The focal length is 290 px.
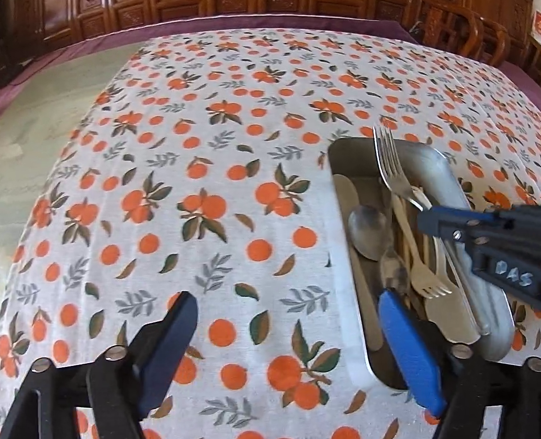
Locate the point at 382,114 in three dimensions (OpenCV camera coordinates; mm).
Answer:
(156, -149, 366)

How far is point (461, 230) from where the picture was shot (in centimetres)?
14.7

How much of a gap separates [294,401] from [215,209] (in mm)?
180

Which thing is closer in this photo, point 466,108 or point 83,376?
point 83,376

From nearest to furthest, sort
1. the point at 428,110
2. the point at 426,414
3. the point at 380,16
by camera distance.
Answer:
1. the point at 426,414
2. the point at 428,110
3. the point at 380,16

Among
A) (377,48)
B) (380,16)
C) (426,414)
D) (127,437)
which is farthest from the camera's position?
(380,16)

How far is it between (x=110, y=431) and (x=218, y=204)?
235 mm

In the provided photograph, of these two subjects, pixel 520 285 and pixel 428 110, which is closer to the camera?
pixel 520 285

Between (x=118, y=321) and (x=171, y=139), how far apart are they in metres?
0.219

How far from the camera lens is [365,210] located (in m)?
0.242

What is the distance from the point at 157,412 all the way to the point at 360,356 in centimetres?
15.0

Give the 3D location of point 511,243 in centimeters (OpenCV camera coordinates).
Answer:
(11.7, 1.2, 10.5)

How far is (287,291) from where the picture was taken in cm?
22.3

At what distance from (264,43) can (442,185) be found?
456mm

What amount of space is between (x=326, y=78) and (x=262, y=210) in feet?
0.927

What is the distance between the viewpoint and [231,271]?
232 mm

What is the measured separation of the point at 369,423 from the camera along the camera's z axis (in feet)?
0.524

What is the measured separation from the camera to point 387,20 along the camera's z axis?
3.316ft

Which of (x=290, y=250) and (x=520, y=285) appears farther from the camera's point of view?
(x=290, y=250)

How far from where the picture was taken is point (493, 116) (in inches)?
15.66

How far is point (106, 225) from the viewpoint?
257 mm

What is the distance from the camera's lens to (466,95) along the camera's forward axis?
0.430 metres

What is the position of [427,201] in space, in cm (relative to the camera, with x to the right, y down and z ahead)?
(12.3, -1.4, 20.4)
